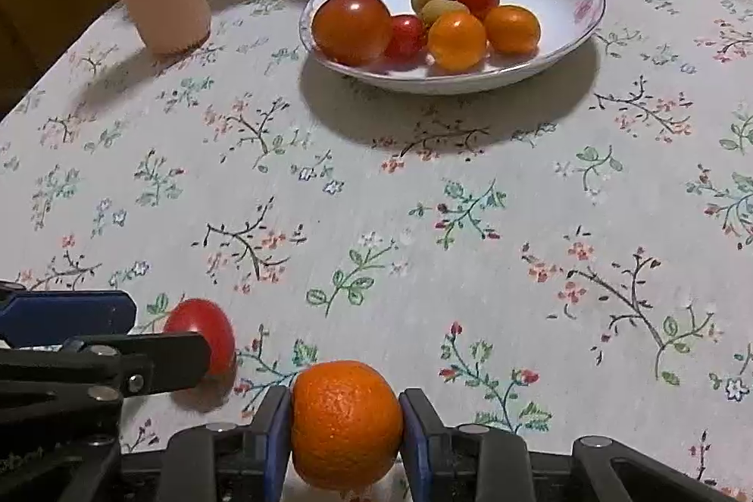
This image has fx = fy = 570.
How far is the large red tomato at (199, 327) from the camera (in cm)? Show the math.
Physical size ≈ 3.0 cm
Edges: (177, 305), (233, 361)
Size in pixels = √((233 − 177)² + (361 − 305)²) = 79 px
Depth = focal length × physical size ÷ size in pixels = 570 × 3.0 ÷ 79 = 21.6 cm
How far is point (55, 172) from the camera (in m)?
0.338
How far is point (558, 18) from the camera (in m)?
0.294
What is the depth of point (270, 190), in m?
0.279
